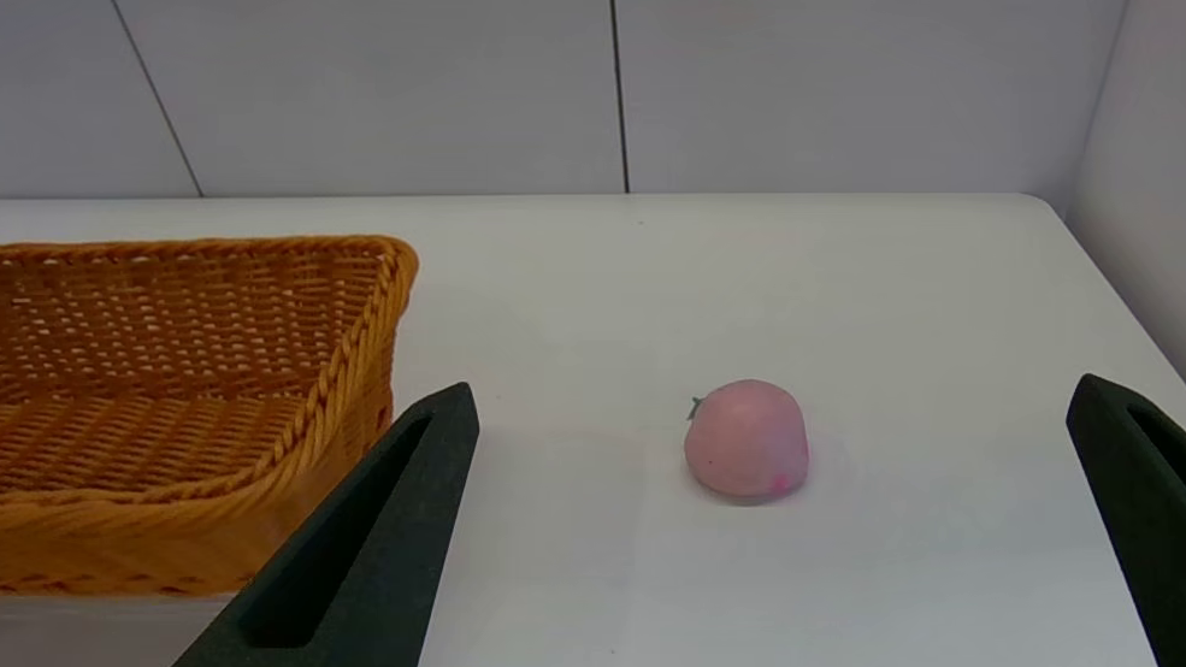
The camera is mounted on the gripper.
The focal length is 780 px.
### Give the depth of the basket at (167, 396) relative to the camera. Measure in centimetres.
About 47 cm

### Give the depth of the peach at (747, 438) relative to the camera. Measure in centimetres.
About 38 cm

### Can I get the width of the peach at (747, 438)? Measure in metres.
About 0.06 m

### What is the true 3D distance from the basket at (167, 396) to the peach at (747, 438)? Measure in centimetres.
About 36 cm

